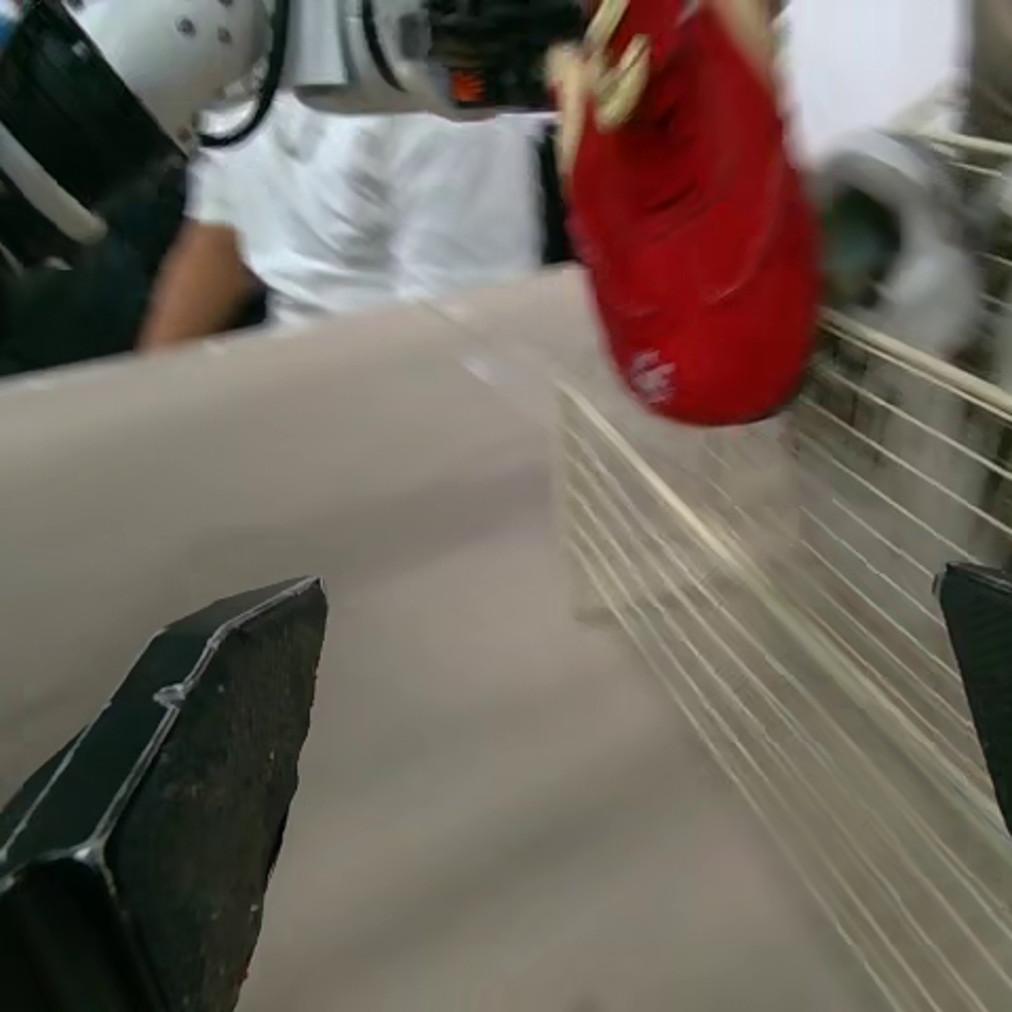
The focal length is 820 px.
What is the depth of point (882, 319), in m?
0.251
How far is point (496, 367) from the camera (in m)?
0.556
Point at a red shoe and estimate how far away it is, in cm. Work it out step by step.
Position in the image: (692, 211)
Opposite edges: (575, 243), (797, 174)
Size in the image = √((797 − 575)² + (243 − 174)²) = 232 px
Actual size ≈ 6.8 cm
Distance = focal length × actual size ÷ size in the image = 820 × 6.8 ÷ 232 = 24.0 cm
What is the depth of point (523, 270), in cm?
86.5
